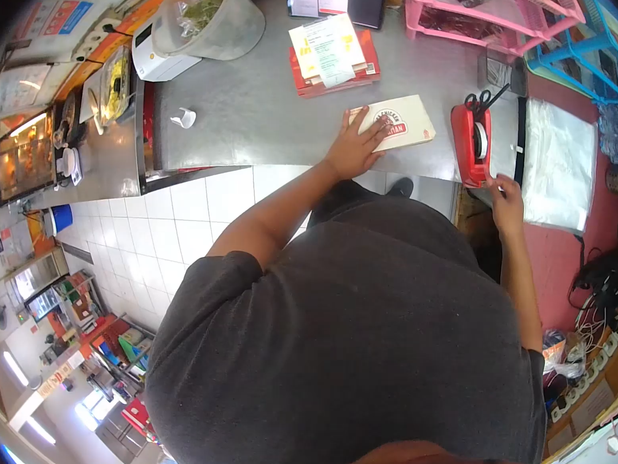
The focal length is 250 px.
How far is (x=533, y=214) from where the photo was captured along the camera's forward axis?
424 mm

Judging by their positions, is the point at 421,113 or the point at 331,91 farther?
the point at 331,91

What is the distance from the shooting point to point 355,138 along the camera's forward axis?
0.49 metres

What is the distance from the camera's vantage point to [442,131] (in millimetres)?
499

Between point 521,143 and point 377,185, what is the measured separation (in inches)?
34.03

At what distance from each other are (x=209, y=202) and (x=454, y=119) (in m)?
1.56

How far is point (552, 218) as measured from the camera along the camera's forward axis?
0.41 m

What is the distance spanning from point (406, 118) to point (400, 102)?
0.04 metres

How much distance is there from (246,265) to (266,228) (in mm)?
145

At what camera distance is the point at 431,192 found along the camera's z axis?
122.0 centimetres

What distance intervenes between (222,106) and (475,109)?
25.78 inches

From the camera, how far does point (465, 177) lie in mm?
486

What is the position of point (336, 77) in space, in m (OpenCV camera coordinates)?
(0.042, -0.260, 0.350)

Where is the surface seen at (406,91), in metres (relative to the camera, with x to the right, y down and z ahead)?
(0.235, -0.350, 0.498)

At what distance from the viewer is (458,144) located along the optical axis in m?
0.47

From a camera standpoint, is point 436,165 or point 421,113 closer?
point 421,113

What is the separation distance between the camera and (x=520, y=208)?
332 mm

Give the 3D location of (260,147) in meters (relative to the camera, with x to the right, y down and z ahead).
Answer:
(-0.130, -0.225, 0.618)

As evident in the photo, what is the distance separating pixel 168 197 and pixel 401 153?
179.9cm

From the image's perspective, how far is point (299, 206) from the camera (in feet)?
1.41
